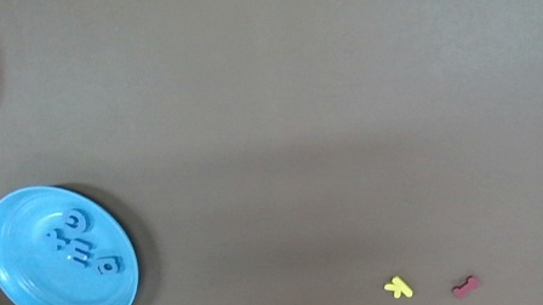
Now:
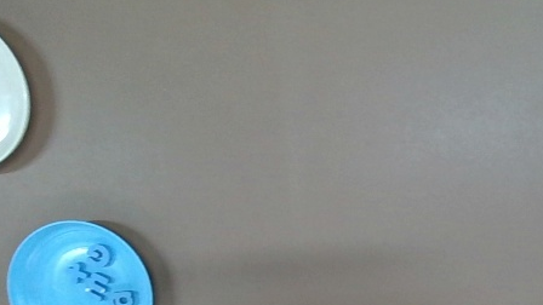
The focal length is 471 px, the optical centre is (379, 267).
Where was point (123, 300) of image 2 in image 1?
[107, 267]
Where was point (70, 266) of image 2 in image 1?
[47, 234]
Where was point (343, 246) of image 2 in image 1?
[334, 201]
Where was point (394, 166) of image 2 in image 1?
[386, 110]
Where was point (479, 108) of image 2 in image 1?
[483, 36]
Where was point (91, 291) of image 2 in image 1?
[73, 258]
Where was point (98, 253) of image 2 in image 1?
[74, 219]
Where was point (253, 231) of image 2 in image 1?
[236, 189]
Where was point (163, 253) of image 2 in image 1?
[142, 216]
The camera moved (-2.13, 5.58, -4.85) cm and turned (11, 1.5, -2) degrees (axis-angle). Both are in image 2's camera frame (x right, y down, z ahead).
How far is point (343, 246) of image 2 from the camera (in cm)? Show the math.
Same point in image 1: (334, 201)
Lens distortion: small
Corrected for the turn = (334, 201) rotated by (-11, -1.5, 2) degrees = (323, 290)
Disparity in y = 290 - 246 = 44 px
Pixels from centre = 290 - 267 = 23 px
Depth = (focal length × move down - pixels from centre × move ahead) / disparity = (471 × 5.58 - 23 × (-4.85)) / 44 = (2628.18 - (-111.55)) / 44 = 2739.73 / 44 = 62.3 cm
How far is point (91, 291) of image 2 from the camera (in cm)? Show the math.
Same point in image 1: (73, 258)
Lens distortion: small
Corrected for the turn = (73, 258) rotated by (-11, -1.5, 2) degrees = (50, 339)
Disparity in y = 339 - 291 = 48 px
Pixels from centre = 339 - 267 = 72 px
Depth = (focal length × move down - pixels from centre × move ahead) / disparity = (471 × 5.58 - 72 × (-4.85)) / 48 = (2628.18 - (-349.2)) / 48 = 2977.38 / 48 = 62.0 cm
